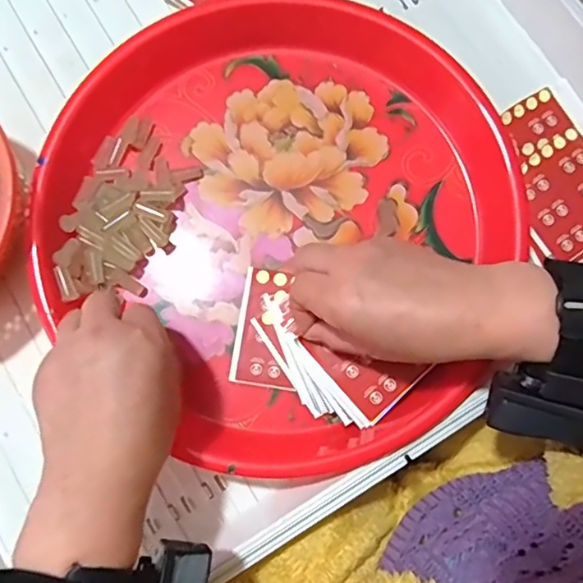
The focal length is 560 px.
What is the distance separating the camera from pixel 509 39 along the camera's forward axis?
447 millimetres

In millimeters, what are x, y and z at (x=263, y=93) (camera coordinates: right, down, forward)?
(-21, -153, 431)

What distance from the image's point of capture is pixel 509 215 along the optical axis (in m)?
0.383

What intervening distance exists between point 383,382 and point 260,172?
17.8 cm

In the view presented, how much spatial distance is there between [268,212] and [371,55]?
143 mm

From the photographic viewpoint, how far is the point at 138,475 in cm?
28.0

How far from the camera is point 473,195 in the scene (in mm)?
406

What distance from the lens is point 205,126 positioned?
0.426m

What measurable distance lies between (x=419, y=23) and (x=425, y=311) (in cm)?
27.6

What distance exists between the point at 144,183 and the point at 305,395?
19.2 centimetres

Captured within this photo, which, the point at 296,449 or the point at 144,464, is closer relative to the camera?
the point at 144,464

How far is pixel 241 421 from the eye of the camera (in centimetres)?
38.6

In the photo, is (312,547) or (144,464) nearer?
(144,464)

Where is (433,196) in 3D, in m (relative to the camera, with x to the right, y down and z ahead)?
(0.105, -0.070, 0.413)

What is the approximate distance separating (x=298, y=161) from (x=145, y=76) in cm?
13.4

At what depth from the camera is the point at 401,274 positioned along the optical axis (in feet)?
1.007

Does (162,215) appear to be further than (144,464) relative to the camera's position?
Yes

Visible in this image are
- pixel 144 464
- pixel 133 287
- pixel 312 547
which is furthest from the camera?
pixel 133 287

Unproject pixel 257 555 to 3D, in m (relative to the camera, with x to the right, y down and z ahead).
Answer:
(-0.021, 0.165, 0.352)

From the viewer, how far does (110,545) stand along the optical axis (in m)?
0.261

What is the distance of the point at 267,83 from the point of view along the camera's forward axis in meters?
0.432

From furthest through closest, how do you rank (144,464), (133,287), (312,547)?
1. (133,287)
2. (312,547)
3. (144,464)
